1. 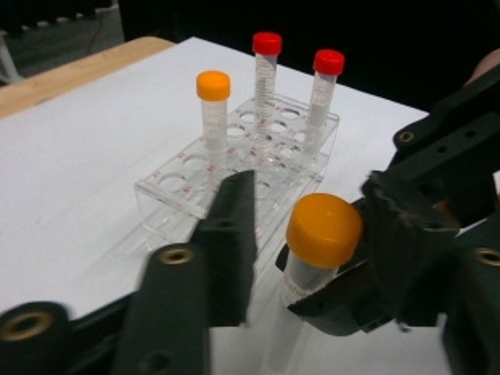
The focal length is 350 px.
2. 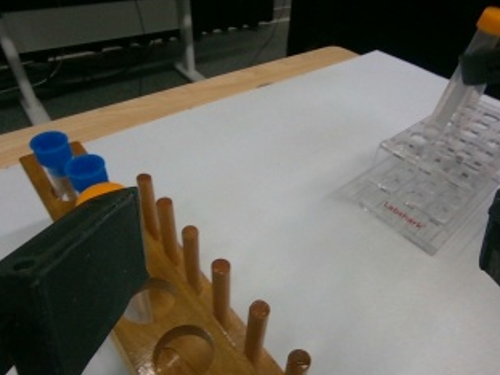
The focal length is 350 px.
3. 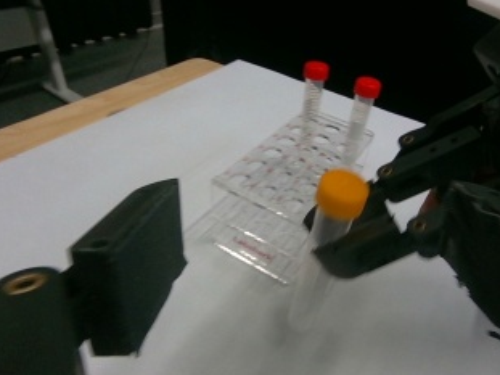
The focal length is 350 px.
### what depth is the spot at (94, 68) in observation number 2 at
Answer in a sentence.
Measured from the camera, the spot at (94, 68) in observation number 2 is 1934 millimetres away.

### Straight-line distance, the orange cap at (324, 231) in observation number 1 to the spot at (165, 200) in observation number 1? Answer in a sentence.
From the orange cap at (324, 231) in observation number 1 to the spot at (165, 200) in observation number 1 it is 134 millimetres.

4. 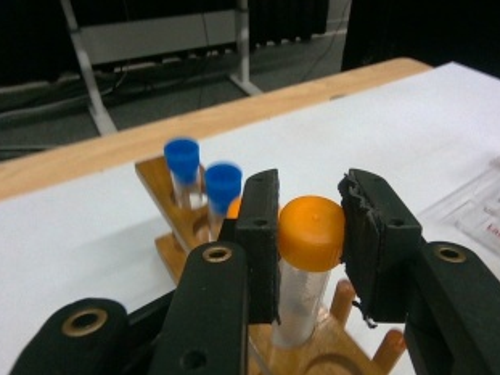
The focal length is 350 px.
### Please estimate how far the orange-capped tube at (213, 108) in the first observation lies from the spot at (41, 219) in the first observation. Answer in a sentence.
The orange-capped tube at (213, 108) in the first observation and the spot at (41, 219) in the first observation are 170 millimetres apart.

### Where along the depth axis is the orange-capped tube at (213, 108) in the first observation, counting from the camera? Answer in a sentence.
Along the camera's viewing axis, the orange-capped tube at (213, 108) in the first observation is 223 millimetres out.

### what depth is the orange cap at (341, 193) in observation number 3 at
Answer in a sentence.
The orange cap at (341, 193) in observation number 3 has a depth from the camera of 138 millimetres.

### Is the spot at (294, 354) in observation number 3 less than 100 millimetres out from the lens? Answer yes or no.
No.

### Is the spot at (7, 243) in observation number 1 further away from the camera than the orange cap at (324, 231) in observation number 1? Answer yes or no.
Yes.

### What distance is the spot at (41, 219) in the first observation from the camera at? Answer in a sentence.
Measured from the camera, the spot at (41, 219) in the first observation is 285 millimetres away.

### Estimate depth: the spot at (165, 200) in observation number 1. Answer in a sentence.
The spot at (165, 200) in observation number 1 lies at roughly 211 millimetres from the camera.

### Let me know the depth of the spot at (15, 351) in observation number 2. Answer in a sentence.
The picture puts the spot at (15, 351) in observation number 2 at a depth of 62 millimetres.

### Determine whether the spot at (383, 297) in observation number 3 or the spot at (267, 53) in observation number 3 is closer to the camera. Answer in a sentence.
Comparing the spot at (383, 297) in observation number 3 and the spot at (267, 53) in observation number 3, the smaller distance from the camera belongs to the spot at (383, 297) in observation number 3.

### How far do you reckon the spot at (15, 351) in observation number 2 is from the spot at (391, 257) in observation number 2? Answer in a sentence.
The spot at (15, 351) in observation number 2 and the spot at (391, 257) in observation number 2 sit about 272 millimetres from each other.

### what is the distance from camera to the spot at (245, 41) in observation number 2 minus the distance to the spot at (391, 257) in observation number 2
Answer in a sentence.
Behind the spot at (391, 257) in observation number 2, at a greater camera distance, sits the spot at (245, 41) in observation number 2, by 2082 millimetres.

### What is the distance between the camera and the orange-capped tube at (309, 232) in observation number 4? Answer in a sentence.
The distance from the camera to the orange-capped tube at (309, 232) in observation number 4 is 83 millimetres.

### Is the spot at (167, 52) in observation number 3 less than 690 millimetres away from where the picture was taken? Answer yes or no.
No.

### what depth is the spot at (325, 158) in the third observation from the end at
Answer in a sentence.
The distance between the camera and the spot at (325, 158) in the third observation from the end comes out to 380 millimetres.

